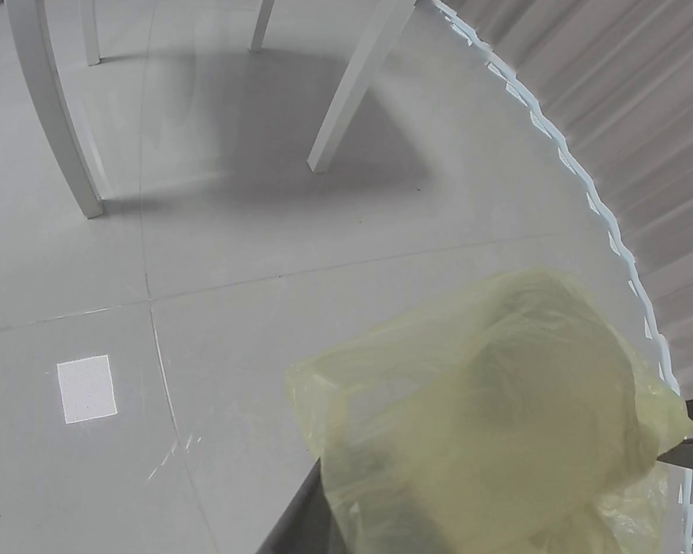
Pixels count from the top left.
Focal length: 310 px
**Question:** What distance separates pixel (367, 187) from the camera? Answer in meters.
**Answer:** 0.51 meters.

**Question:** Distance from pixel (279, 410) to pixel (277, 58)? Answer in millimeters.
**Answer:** 694 millimeters.

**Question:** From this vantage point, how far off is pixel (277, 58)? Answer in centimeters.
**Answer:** 59 centimeters.

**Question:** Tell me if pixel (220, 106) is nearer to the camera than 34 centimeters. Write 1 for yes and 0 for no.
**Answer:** 0

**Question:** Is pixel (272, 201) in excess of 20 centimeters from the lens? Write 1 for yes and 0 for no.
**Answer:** 1

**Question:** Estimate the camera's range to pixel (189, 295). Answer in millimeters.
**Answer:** 334 millimeters.

